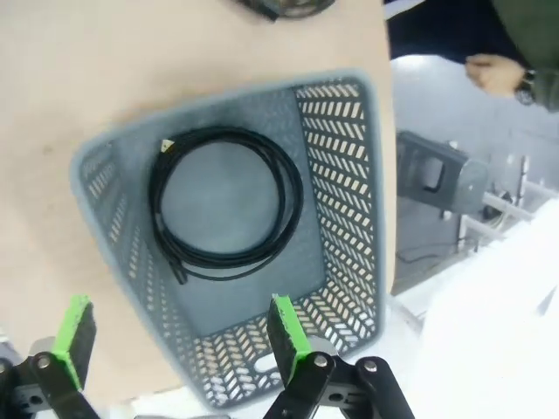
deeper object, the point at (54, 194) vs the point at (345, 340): point at (345, 340)
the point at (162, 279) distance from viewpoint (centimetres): 33.3
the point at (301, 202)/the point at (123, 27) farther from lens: point at (301, 202)
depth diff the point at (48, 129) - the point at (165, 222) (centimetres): -8.0
